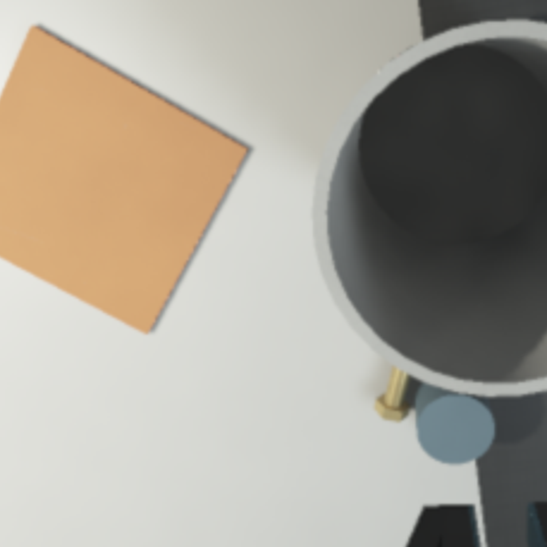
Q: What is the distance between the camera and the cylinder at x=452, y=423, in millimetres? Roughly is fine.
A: 251mm
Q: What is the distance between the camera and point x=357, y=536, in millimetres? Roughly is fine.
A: 299mm
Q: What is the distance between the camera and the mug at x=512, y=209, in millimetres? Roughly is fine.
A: 238mm
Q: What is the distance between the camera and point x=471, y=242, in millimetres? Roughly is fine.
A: 245mm
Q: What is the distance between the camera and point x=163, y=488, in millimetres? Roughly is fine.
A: 307mm
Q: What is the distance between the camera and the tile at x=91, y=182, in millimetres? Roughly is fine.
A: 266mm
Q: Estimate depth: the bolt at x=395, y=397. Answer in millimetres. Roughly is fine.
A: 264mm
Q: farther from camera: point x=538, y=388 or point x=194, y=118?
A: Point x=194, y=118
